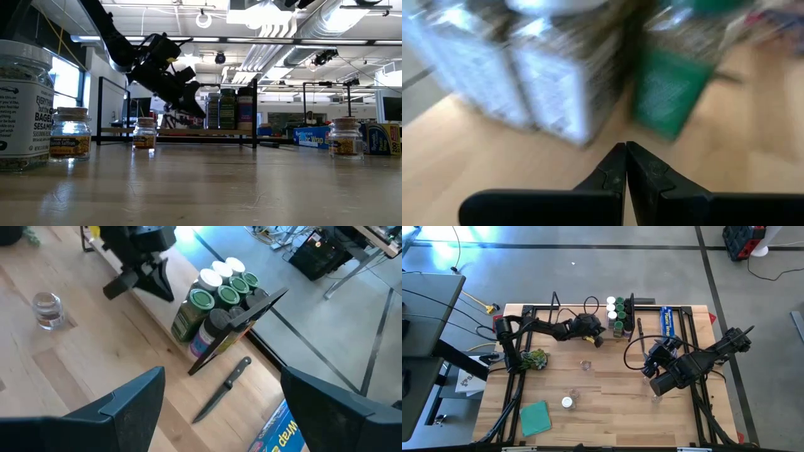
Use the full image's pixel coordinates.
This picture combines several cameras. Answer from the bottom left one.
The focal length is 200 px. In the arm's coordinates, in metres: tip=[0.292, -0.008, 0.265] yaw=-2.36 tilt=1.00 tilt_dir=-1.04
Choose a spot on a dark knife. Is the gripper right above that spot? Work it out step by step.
Dark knife: pixel (221, 391)
Going straight down, the gripper lands at: (148, 441)
Error right in the image ≈ 0.133 m
Error up in the image ≈ 0.100 m
Image right, in the arm's axes = (cos(yaw), sin(yaw)) = (cos(-2.36), sin(-2.36)) = (-0.710, -0.704)
Image up, in the arm's axes = (-sin(yaw), cos(yaw)) = (0.704, -0.710)
Move = error right · image right + error up · image up = 0.133 · (-0.710, -0.704) + 0.100 · (0.704, -0.710) = (-0.024, -0.165) m
New position = tip + move = (0.292, -0.008) + (-0.024, -0.165) = (0.268, -0.173) m
Length of the move = √((-0.024)² + (-0.165)²) = 0.167 m
Lined up (within 0.02 m)? 0.167 ≥ 0.02, so no
